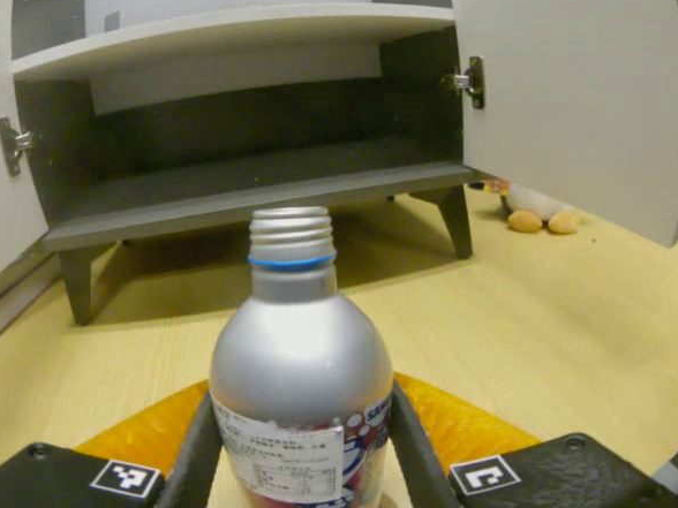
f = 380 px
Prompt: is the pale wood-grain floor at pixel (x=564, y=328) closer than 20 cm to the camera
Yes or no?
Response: no

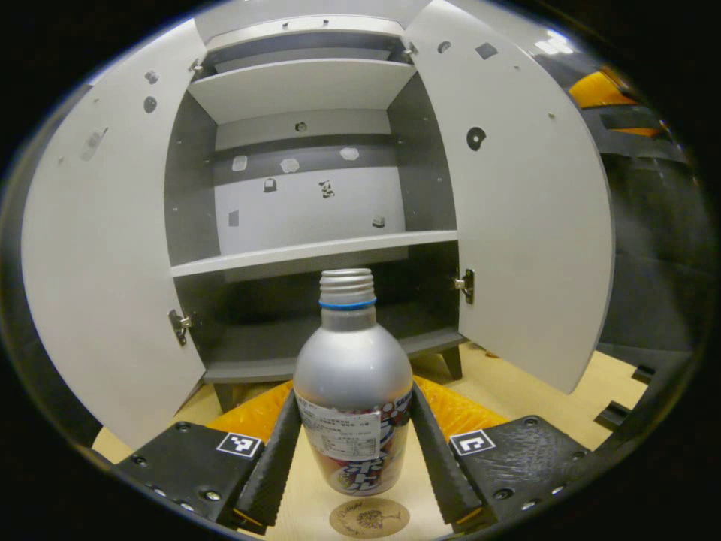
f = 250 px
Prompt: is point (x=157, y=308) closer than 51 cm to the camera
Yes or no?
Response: yes

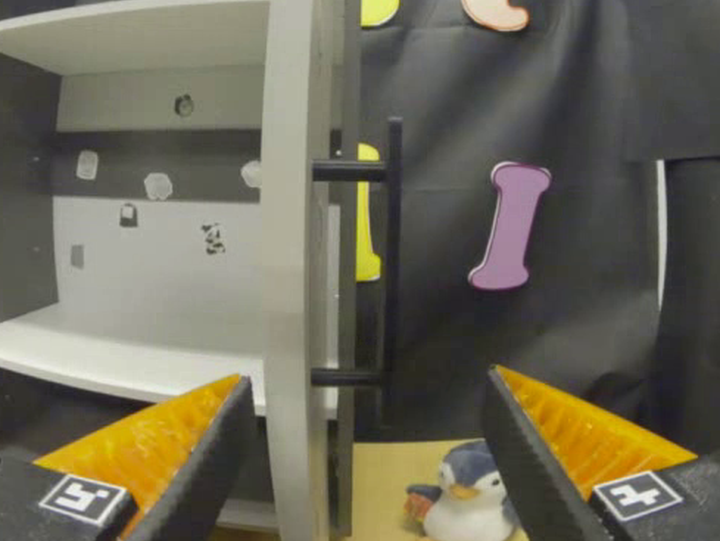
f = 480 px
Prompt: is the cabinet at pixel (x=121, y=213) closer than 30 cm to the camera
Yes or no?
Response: no

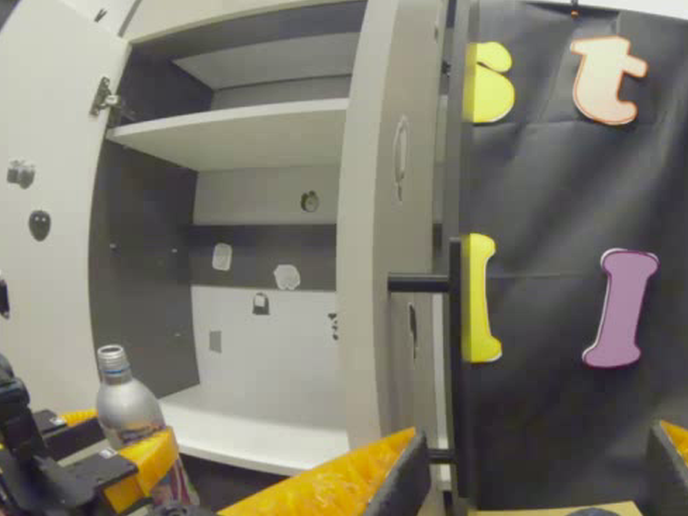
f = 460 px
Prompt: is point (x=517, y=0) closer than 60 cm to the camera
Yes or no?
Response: no

